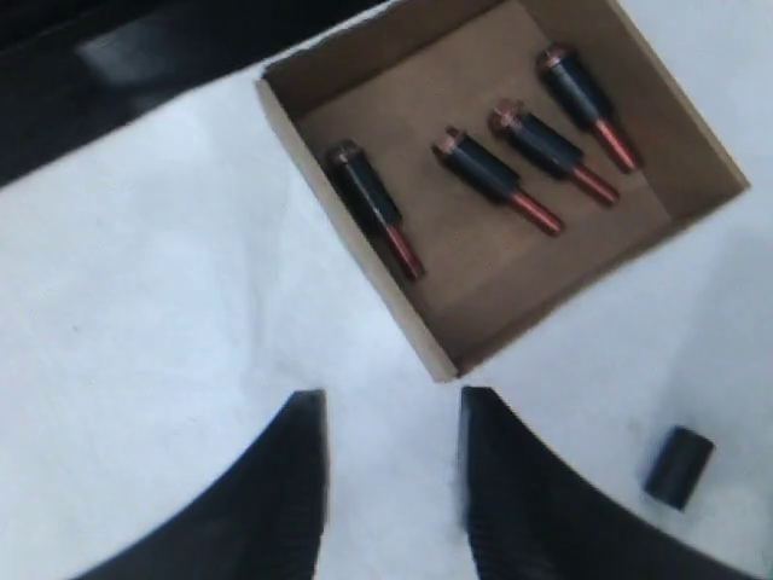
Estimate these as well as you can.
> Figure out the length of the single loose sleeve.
My estimate is 34 mm.
